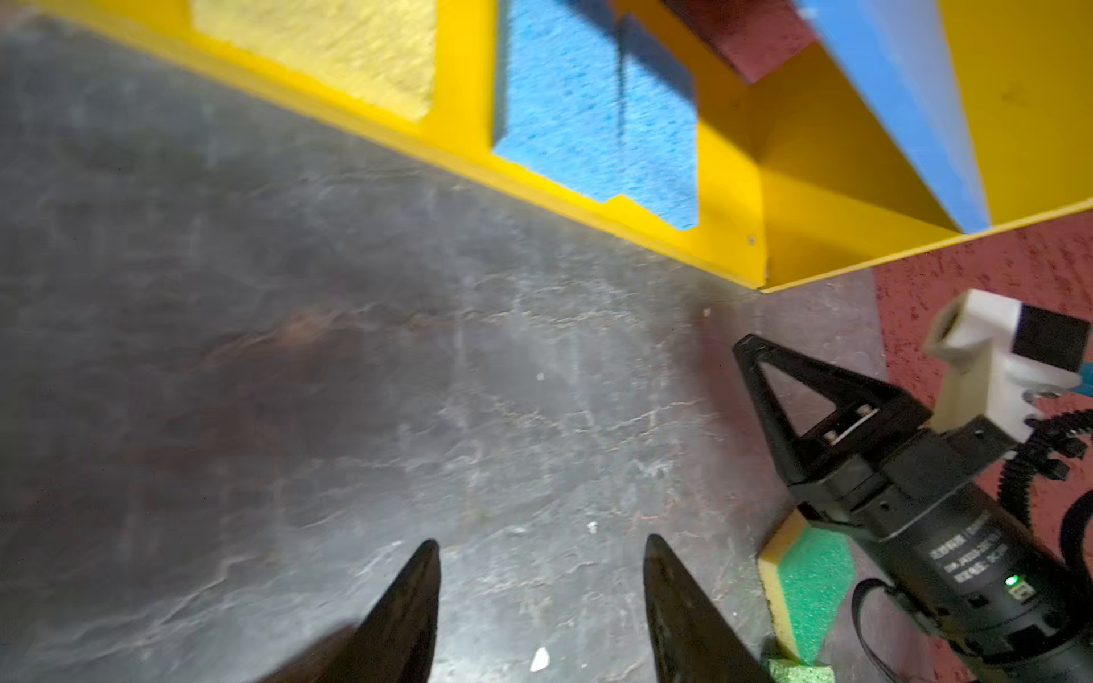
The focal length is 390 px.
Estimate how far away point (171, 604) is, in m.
0.11
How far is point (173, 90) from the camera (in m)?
0.13
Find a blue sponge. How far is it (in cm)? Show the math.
Position in the image: (658, 86)
Edges: (658, 42), (660, 217)
Size in the image = sqrt((660 - 658)^2 + (217 - 42)^2) = 175 px
True size: about 12.4 cm
Distance = focal length * true size / size in the image = 390 * 12.4 / 175 = 27.6 cm
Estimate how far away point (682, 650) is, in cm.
7.1
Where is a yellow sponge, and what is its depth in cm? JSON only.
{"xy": [362, 46], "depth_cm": 14.3}
